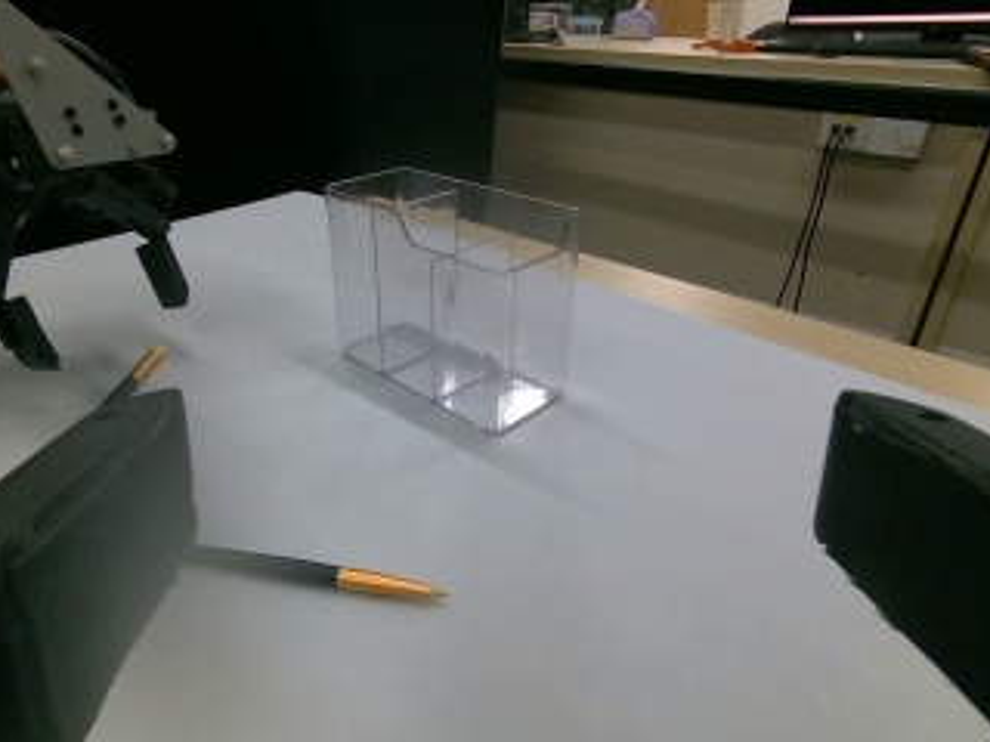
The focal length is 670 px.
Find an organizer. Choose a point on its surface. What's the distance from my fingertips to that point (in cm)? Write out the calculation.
Where the fingertips would meet: at (494, 408), depth ≈ 11.2 cm
Organizer: at (453, 292), depth ≈ 30.6 cm
Forward = object depth - fingertip depth = 30.6 - 11.2 = 19.4 cm
Right of the fingertips ≈ -0.3 cm
Down from the fingertips ≈ -4.2 cm
Total distance = sqrt(forward^2 + right^2 + down^2) = sqrt(19.4^2 + (-0.3)^2 + (-4.2)^2) = 19.9 cm
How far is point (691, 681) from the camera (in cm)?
20.9
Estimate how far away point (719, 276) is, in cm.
151.5
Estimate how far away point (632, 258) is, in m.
1.648
